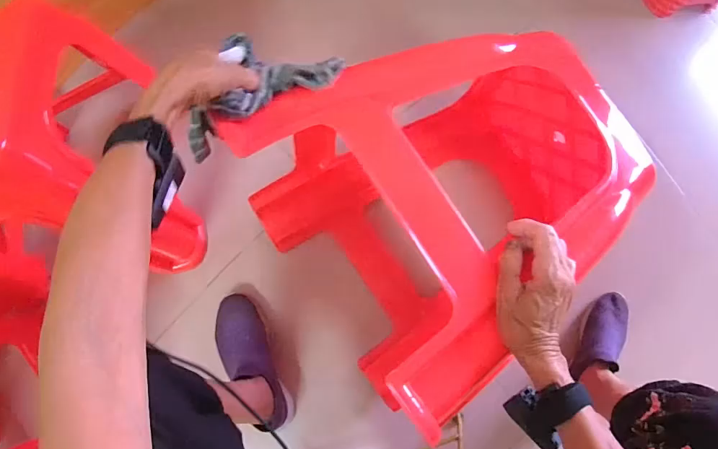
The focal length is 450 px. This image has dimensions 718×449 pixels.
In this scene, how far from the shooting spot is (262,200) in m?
0.715

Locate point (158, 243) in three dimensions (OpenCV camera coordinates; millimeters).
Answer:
(-368, 21, 757)

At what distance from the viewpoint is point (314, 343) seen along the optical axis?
73.7 centimetres

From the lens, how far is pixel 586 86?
0.520 meters

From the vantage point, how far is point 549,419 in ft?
1.123

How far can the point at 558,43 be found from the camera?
0.539 metres

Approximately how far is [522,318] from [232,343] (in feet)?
1.577

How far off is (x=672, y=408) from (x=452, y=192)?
53.2 cm

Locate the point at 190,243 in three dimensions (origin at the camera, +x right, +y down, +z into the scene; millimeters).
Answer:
(-304, 25, 765)

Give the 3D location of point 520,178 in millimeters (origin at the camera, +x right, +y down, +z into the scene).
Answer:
(288, -92, 770)

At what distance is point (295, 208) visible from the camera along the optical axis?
2.408 ft

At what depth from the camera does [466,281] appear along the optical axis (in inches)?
15.37

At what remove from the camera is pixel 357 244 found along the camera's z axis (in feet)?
2.446

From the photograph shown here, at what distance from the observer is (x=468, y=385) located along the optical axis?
1.256ft
